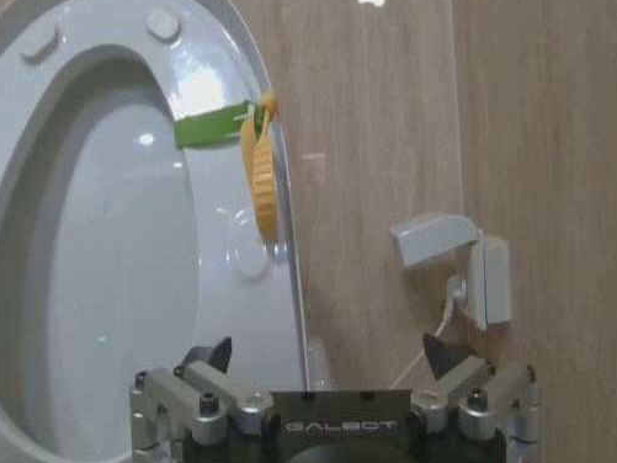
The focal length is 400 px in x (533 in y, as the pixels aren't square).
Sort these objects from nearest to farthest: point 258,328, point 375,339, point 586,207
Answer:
point 258,328, point 586,207, point 375,339

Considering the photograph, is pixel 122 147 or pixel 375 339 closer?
pixel 122 147

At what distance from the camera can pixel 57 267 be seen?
41.1cm

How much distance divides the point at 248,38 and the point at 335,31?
0.306 m

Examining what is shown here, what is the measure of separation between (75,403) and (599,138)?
54.1 cm

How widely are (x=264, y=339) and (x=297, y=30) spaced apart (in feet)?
1.564

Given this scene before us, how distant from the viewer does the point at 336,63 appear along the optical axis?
2.155ft

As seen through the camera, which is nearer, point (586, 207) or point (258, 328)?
point (258, 328)

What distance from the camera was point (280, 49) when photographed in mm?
662

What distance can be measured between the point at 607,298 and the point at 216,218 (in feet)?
1.216

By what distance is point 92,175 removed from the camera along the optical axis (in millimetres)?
424

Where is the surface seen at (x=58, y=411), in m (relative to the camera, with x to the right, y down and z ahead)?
(-0.242, 0.131, 0.386)

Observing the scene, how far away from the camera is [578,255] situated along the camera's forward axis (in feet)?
1.342

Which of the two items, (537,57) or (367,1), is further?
(367,1)

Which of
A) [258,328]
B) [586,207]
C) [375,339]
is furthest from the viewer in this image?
[375,339]

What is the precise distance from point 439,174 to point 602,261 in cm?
28.7

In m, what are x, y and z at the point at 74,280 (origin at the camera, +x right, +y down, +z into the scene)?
(-0.242, 0.037, 0.411)

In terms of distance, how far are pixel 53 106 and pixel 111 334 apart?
184 mm

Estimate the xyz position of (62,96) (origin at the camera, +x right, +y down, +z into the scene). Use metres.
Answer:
(-0.255, -0.105, 0.410)

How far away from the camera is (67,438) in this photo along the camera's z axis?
1.264ft

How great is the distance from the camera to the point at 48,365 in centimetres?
39.1

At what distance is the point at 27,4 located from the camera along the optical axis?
0.437 meters

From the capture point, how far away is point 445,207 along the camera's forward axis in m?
0.637
